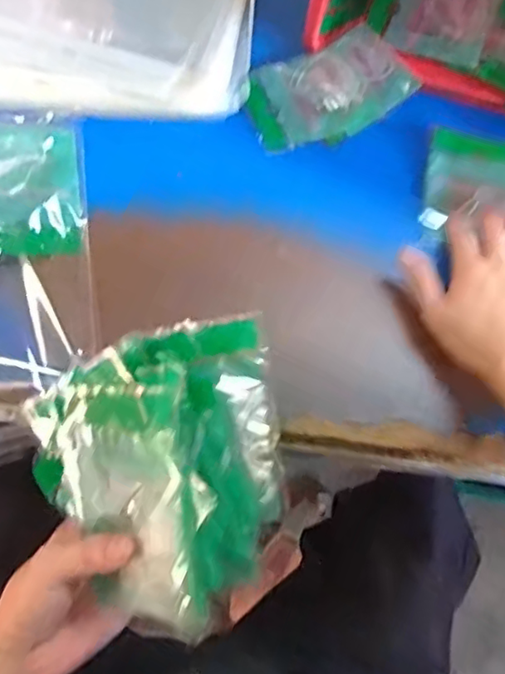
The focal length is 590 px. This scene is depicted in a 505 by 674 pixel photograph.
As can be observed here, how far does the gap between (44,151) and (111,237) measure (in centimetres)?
11.1

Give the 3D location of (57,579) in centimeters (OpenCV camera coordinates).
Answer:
(-12.1, 14.6, 39.6)

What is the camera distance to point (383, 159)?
577 mm

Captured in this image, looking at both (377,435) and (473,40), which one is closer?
(377,435)

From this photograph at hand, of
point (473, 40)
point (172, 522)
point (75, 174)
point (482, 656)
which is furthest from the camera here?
point (482, 656)

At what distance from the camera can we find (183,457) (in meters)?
0.37

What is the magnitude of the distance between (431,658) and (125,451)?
0.40 metres

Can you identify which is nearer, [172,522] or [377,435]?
[172,522]

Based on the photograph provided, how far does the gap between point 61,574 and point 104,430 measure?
90mm

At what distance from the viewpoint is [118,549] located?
1.297 ft

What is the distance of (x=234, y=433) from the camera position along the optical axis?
0.41 m

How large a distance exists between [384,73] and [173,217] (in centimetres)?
28.5

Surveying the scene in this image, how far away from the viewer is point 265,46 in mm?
612

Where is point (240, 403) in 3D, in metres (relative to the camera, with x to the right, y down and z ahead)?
(-0.008, 0.042, 0.413)

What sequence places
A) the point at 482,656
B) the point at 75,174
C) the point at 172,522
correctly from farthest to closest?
the point at 482,656 > the point at 75,174 > the point at 172,522

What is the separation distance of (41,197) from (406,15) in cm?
43.8

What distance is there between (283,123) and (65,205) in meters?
0.23

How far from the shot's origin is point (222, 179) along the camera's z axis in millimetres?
550

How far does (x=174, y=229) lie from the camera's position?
532 millimetres

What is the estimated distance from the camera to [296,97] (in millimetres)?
588

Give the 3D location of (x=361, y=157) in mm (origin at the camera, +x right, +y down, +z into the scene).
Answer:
(111, -183, 578)

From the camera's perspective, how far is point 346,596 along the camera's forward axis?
638 millimetres
